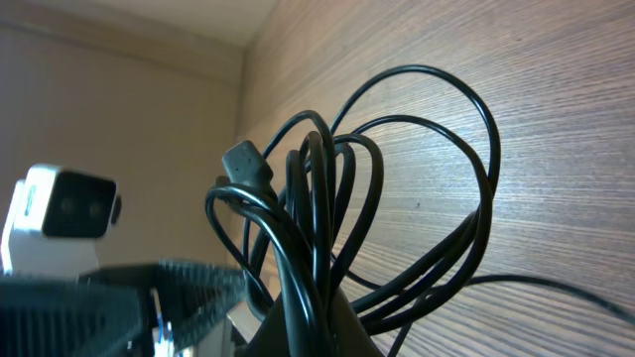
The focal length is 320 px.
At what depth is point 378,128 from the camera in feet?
1.308

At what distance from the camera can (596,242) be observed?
0.663ft

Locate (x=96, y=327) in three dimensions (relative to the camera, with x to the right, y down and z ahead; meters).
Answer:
(-0.084, 0.058, 0.123)

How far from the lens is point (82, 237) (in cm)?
20.0

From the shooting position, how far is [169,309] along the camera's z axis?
8.89 inches

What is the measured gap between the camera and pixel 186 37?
91.2 cm

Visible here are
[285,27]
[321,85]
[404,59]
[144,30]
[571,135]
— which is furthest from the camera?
[144,30]

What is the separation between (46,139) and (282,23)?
2.022 feet

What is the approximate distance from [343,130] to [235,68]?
0.644 metres

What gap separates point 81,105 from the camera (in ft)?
2.590

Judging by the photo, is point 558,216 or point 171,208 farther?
point 171,208

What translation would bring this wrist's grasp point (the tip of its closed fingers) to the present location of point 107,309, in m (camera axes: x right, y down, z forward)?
(-0.080, 0.017, 0.030)

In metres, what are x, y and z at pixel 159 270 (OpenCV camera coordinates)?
(-0.114, 0.068, 0.236)

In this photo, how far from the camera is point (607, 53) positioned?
206 mm

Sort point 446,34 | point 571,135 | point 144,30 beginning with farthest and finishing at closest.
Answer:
point 144,30 → point 446,34 → point 571,135

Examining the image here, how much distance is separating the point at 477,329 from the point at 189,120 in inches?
33.87

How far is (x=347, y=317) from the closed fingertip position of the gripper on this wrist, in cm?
2.8

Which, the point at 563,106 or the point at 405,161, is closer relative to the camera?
the point at 563,106

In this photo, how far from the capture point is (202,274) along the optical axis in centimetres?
22.4

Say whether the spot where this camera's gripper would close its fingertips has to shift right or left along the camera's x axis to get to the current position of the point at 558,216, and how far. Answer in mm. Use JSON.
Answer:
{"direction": "right", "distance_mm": 170}

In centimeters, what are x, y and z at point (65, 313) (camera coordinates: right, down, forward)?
(-9.8, 5.4, 12.6)

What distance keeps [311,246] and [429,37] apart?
32.6 centimetres

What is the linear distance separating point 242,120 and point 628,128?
84.8 centimetres

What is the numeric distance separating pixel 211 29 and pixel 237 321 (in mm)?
795

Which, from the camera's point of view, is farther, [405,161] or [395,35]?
[395,35]

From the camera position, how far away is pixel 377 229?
384 mm

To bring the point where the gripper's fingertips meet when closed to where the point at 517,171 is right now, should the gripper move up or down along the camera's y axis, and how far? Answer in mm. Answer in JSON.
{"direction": "up", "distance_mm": 40}
